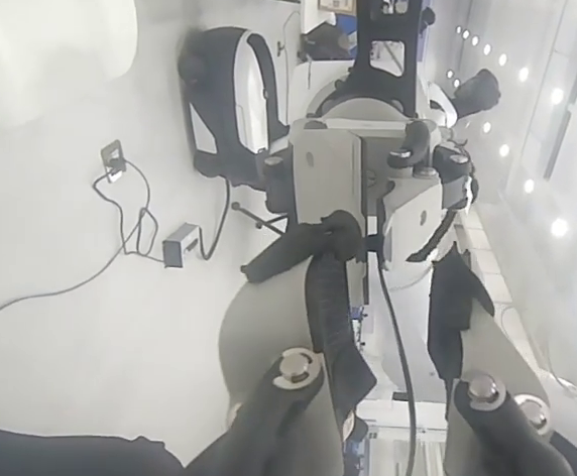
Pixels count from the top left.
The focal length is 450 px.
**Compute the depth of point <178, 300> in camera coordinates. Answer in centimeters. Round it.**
242

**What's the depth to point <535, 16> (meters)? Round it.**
6.31

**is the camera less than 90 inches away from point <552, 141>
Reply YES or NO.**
NO

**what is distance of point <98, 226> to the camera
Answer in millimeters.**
1741

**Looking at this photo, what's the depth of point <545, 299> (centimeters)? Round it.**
561

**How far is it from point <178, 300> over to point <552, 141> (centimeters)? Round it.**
569

